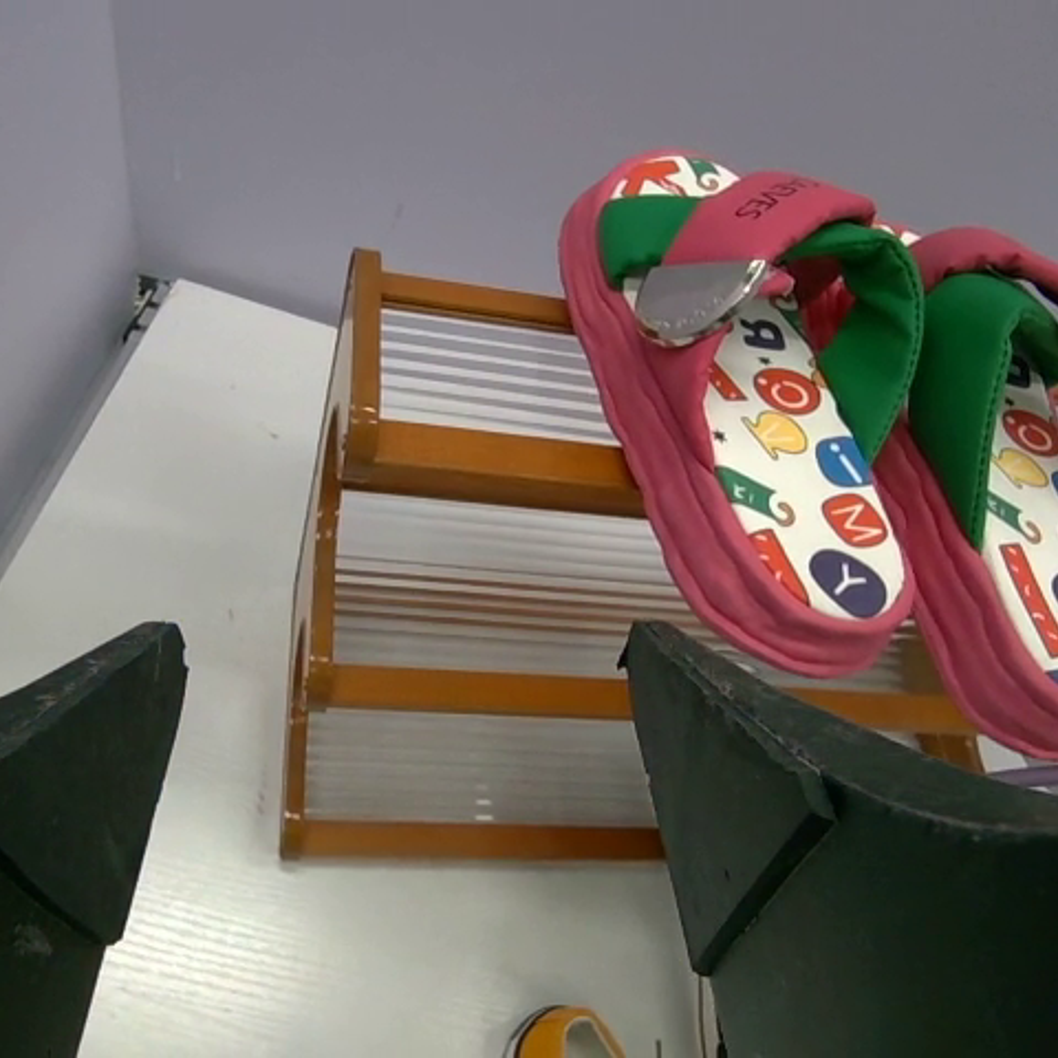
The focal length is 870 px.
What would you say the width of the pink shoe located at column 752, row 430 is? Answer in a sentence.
In reality, the pink shoe located at column 752, row 430 is 10.5 centimeters wide.
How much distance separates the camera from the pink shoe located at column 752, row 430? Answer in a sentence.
In this image, the depth of the pink shoe located at column 752, row 430 is roughly 31.3 centimeters.
